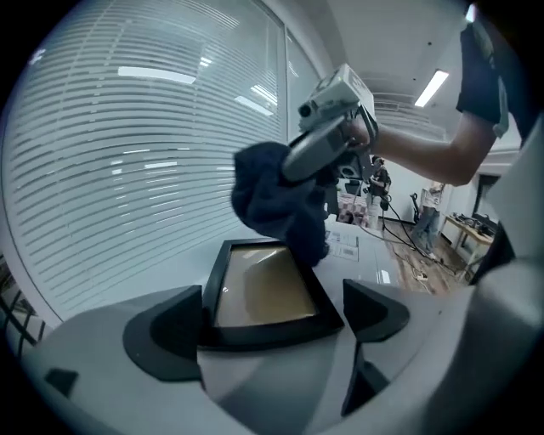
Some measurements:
point (217,229) distance from viewpoint: 43.8 cm
camera range to the dark blue cloth at (277,205): 11.8 cm
